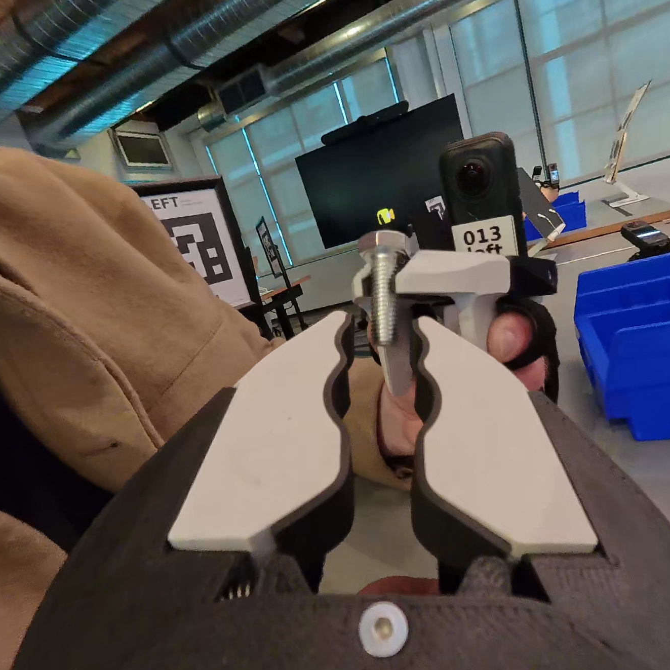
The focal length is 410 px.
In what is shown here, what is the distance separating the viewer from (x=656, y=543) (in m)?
0.06

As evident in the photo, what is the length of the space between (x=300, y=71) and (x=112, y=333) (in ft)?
16.70

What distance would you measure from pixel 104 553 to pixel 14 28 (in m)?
4.45

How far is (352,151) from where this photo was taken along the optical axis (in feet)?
13.19

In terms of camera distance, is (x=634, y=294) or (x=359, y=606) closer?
(x=359, y=606)

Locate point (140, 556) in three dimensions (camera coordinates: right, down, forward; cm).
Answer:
(-2.9, 3.4, 6.5)

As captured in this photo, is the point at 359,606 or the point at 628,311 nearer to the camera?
the point at 359,606

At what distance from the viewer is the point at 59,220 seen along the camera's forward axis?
0.29m

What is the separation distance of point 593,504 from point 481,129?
17.516 feet

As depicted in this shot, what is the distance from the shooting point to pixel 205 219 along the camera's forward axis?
0.95m

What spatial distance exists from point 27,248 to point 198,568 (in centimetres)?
29.3

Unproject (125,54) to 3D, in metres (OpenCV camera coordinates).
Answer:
(-1.772, -2.433, 3.864)

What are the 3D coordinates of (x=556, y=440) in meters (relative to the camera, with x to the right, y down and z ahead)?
(0.045, 0.021, 0.077)

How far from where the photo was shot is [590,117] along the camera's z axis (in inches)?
162.10

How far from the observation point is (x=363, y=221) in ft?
13.76

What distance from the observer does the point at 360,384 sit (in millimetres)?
342

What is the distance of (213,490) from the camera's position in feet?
0.24

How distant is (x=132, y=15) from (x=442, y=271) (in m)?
3.98

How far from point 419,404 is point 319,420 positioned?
31 mm

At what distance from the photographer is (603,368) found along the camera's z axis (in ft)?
1.06
